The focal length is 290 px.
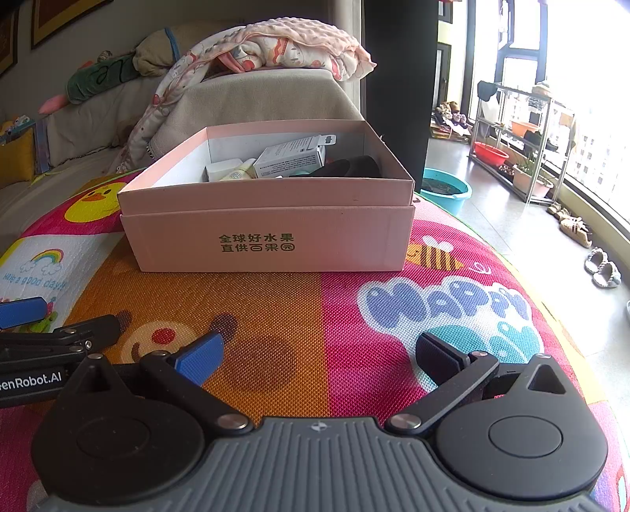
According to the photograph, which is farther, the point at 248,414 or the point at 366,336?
the point at 366,336

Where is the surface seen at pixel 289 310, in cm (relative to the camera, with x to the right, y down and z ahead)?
(-1.8, 2.7, 17.5)

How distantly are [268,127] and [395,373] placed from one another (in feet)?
0.976

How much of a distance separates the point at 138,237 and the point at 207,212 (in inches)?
2.41

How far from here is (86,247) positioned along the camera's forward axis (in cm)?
23.2

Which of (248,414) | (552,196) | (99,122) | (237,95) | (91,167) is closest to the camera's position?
(248,414)

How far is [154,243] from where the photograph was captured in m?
0.184

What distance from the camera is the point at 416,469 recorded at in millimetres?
42

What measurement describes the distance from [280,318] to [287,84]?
0.370 m

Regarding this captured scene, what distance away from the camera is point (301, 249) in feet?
0.617

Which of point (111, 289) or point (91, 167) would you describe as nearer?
point (111, 289)

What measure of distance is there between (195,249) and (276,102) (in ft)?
1.044

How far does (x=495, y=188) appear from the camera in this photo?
1791 millimetres

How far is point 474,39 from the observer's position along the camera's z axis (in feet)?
7.629

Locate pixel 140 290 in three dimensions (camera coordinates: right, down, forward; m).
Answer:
(-0.130, 0.018, 0.186)

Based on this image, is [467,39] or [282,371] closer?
[282,371]

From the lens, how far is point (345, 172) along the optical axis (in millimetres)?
233

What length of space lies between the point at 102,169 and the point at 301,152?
763 millimetres

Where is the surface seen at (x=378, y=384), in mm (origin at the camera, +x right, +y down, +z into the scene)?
(29, 59, 136)

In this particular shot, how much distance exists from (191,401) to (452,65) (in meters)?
3.961

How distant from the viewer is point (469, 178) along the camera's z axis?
1.887 meters

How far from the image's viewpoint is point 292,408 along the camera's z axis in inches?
4.95

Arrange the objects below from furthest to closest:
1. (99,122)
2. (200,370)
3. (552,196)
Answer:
(552,196) > (99,122) > (200,370)
